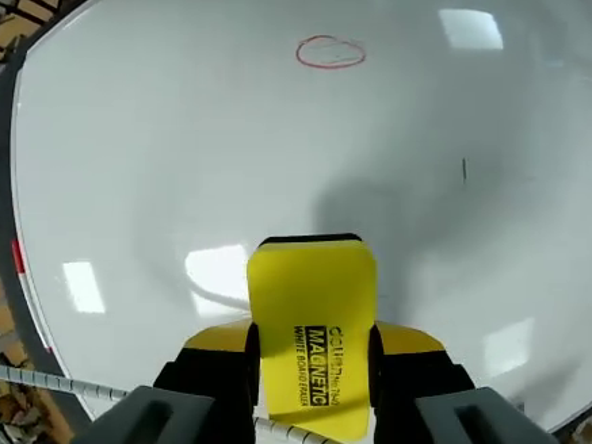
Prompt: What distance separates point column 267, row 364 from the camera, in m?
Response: It's about 0.100m away.

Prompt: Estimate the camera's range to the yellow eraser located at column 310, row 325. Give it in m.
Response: Depth: 0.096m.

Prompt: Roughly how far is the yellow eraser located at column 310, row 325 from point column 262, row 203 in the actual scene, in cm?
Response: Somewhere around 9.4cm.

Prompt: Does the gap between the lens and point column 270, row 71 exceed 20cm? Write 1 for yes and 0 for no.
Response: 0

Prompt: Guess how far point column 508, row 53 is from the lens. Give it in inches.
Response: 5.3in.

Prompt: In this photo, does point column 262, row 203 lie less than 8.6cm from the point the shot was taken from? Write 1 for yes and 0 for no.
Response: 0

